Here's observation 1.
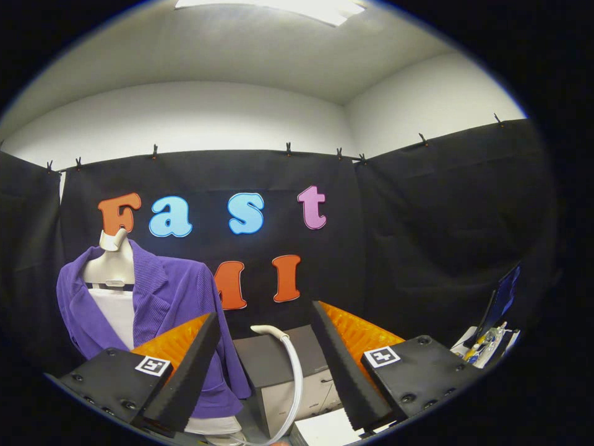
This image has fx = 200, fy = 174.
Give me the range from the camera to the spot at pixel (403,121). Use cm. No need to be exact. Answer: 166 cm
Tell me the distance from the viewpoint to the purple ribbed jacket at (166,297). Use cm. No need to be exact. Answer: 31 cm
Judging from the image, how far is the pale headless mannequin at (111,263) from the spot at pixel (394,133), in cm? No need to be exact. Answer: 244 cm
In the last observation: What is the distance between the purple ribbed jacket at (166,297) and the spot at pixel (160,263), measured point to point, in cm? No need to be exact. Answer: 8 cm
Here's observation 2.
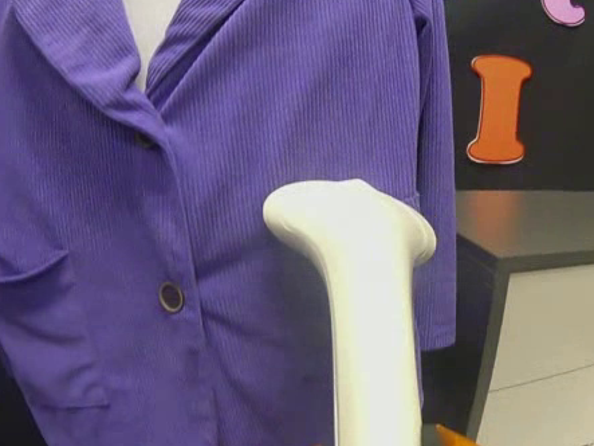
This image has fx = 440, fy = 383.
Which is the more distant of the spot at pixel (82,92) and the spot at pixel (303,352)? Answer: the spot at pixel (303,352)
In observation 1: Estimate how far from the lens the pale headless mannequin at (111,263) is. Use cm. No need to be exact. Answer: 29 cm
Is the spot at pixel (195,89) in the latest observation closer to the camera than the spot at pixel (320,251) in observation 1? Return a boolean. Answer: true
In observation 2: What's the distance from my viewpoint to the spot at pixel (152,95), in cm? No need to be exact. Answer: 30 cm
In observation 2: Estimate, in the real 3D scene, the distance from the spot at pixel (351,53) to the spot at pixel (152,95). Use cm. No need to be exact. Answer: 15 cm
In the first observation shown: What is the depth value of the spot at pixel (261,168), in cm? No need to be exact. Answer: 118 cm
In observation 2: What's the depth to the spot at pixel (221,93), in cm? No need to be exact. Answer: 30 cm
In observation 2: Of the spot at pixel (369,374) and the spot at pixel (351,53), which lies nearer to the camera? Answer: the spot at pixel (369,374)
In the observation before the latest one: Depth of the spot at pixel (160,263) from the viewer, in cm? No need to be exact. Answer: 34 cm
